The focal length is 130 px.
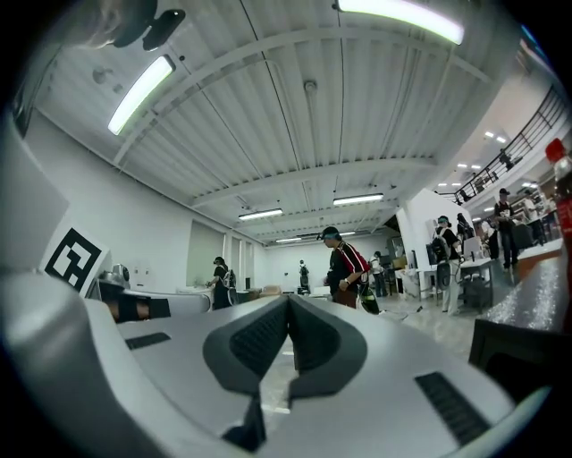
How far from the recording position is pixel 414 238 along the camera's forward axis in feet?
9.303

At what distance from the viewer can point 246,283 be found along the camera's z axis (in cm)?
505.6

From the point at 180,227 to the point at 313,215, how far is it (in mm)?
3724

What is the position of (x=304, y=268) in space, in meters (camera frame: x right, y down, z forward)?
(0.650, 1.685, 5.438)

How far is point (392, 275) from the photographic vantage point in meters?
3.531

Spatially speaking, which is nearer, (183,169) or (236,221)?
(183,169)

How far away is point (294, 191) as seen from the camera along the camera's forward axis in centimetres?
311.0

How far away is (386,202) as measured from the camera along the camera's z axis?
3568mm

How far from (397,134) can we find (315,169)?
60.53 inches

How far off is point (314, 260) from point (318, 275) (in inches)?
25.71

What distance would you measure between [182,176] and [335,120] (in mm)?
2814

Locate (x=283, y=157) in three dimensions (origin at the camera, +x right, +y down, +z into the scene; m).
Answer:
(-0.081, -1.171, 2.098)

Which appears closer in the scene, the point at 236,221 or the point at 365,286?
the point at 365,286

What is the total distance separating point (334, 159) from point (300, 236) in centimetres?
366.3

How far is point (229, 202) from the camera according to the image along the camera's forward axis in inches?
128.83

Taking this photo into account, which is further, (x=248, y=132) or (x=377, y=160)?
(x=377, y=160)

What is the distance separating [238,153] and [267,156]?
0.478m

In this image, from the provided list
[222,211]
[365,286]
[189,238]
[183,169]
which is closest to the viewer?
[365,286]

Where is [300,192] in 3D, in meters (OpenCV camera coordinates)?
(0.291, -0.851, 3.172)

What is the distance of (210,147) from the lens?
1.697 meters

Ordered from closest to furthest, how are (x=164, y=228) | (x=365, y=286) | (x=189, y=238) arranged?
(x=365, y=286) < (x=164, y=228) < (x=189, y=238)

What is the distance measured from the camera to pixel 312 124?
1541 mm

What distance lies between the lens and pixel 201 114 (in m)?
1.195
